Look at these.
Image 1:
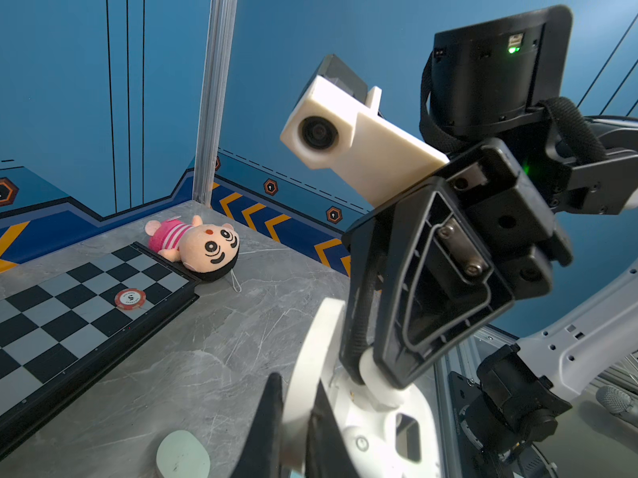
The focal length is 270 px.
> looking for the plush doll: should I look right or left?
left
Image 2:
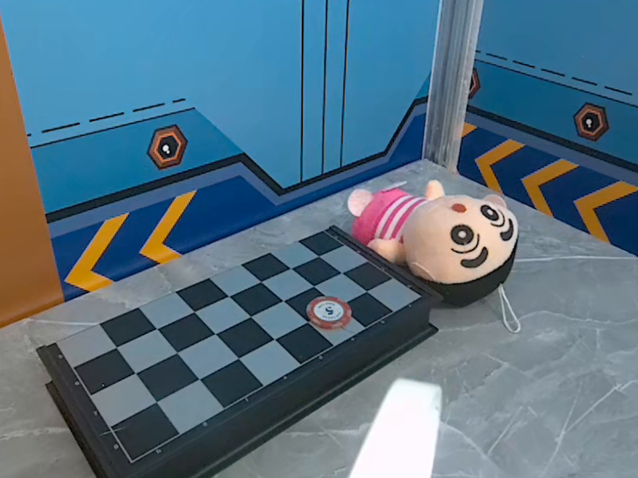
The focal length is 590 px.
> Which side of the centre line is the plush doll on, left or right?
right
